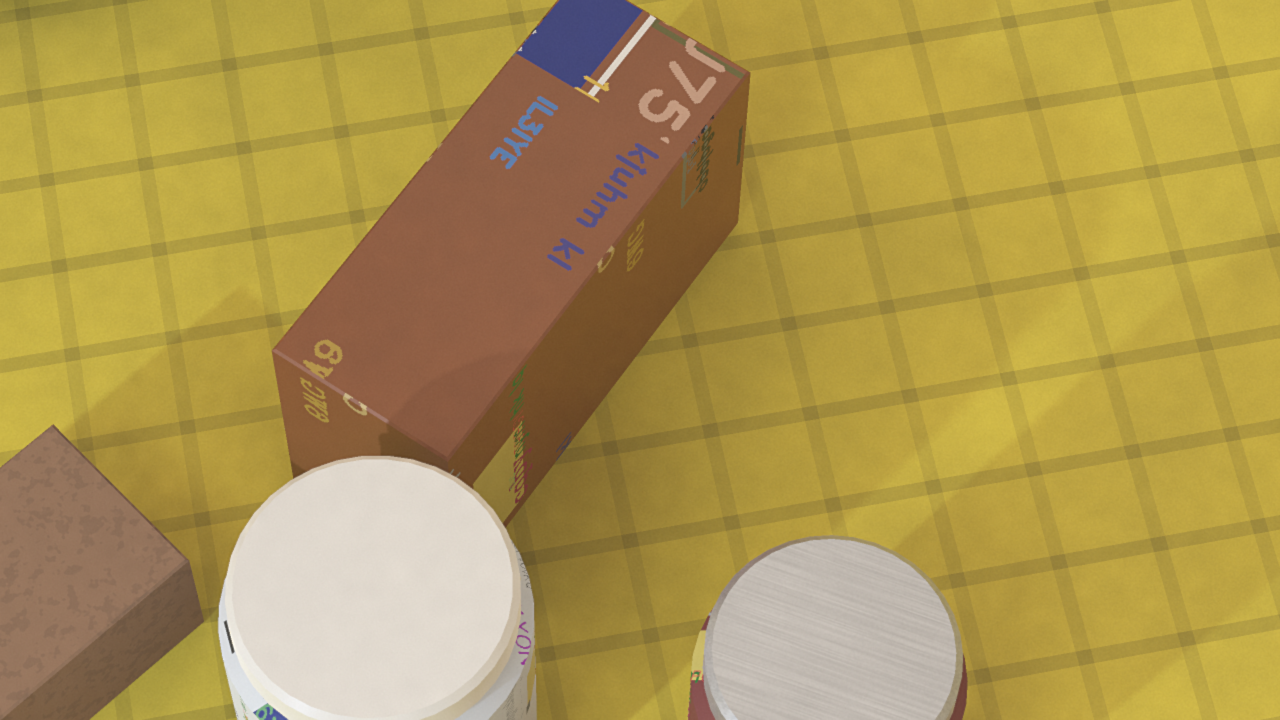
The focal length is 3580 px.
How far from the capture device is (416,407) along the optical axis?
38.85 inches

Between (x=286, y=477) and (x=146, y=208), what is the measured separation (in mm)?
104

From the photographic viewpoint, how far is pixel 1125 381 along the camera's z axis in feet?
3.599

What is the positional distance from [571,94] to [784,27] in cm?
14.0

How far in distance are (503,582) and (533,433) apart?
0.114m

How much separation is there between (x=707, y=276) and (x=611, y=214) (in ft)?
0.333

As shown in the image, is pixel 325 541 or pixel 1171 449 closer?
pixel 325 541

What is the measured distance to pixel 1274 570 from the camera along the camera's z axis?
1.070 meters

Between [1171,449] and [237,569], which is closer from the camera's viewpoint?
[237,569]

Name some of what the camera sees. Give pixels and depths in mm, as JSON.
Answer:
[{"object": "jar", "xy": [378, 601], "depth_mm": 931}]

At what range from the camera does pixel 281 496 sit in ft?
3.096

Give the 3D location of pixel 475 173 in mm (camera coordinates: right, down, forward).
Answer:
(-47, -53, 1020)

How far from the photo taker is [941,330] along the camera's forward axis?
1.104 meters

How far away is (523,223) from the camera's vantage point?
101.3cm

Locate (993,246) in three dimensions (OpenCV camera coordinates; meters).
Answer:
(0.110, -0.035, 1.117)

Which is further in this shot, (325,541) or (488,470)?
(488,470)

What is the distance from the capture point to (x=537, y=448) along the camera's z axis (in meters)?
1.054

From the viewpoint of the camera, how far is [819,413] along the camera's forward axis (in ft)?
3.577
